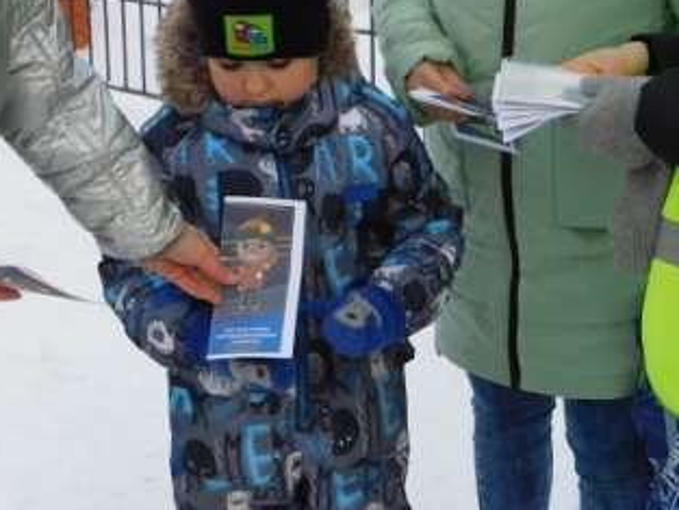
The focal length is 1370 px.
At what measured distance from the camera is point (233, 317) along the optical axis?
209cm

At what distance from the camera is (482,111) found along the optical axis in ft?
7.10

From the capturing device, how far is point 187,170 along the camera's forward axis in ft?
7.22

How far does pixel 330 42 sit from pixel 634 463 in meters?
0.94

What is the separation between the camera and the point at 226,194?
2172mm

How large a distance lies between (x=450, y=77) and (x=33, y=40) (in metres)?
0.66

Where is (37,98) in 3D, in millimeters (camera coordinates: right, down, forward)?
(-458, -242, 2174)

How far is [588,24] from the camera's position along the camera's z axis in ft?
7.19

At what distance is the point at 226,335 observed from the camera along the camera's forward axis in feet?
6.81

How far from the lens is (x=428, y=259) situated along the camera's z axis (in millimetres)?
2134

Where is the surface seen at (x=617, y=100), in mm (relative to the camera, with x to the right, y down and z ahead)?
(360, -200, 1744)

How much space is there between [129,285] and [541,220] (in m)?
0.68

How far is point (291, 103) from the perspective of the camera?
214cm

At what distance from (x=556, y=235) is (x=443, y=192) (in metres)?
0.23

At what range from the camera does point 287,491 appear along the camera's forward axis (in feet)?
7.26

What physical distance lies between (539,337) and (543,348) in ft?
0.07

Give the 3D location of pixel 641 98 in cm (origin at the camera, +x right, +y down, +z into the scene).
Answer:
(38, -19, 167)
